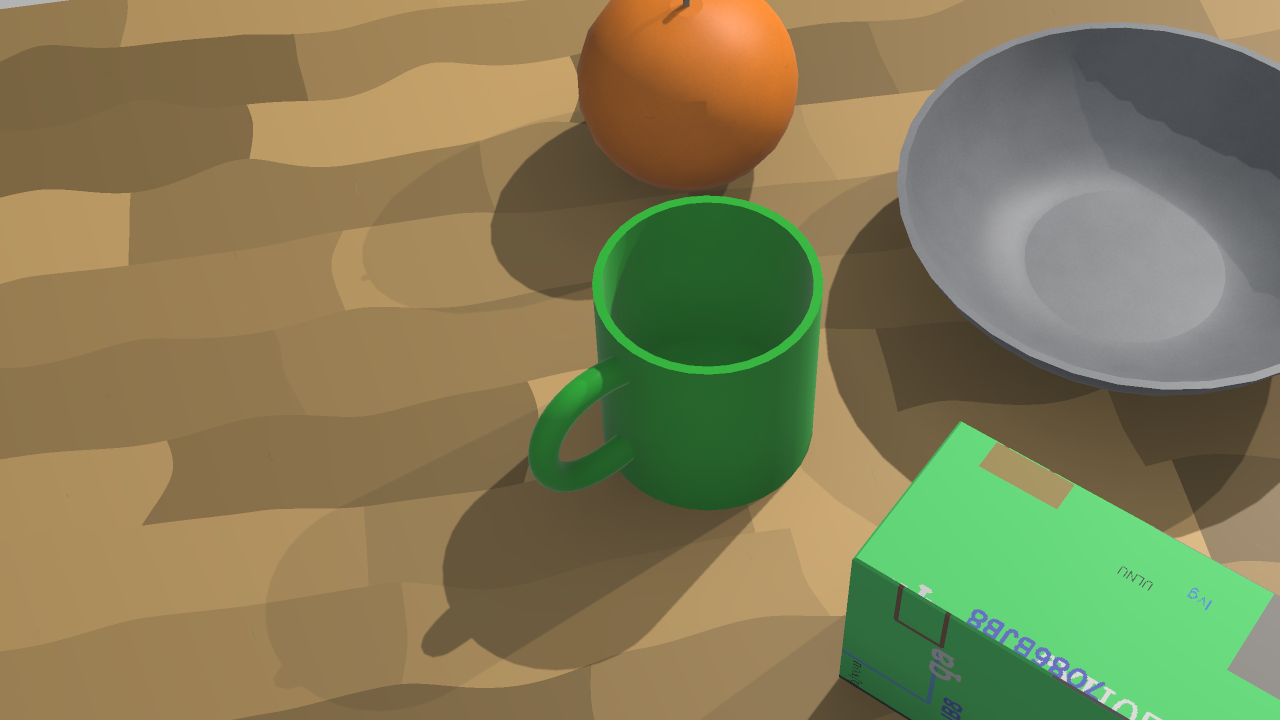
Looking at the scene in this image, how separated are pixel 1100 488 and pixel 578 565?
177 millimetres

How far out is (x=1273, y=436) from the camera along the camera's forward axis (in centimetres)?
66.4

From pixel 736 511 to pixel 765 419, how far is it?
47 millimetres

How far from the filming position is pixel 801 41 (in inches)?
30.94

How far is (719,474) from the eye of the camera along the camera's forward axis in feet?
2.08

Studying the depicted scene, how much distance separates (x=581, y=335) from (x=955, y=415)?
13.5 cm

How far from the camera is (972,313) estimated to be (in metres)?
0.65

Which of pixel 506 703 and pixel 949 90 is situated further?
pixel 949 90

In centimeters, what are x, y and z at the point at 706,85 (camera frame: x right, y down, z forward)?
(2.3, -9.6, 68.2)

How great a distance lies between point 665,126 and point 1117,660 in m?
0.26

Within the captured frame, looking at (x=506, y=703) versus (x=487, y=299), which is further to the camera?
(x=487, y=299)

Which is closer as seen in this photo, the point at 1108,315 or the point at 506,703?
the point at 506,703

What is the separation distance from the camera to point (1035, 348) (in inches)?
26.44

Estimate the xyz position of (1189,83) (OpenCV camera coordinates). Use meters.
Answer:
(0.205, -0.103, 0.727)

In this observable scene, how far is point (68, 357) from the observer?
0.70 m

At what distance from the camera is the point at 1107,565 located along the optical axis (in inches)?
21.72

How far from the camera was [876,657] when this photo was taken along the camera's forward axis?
588mm
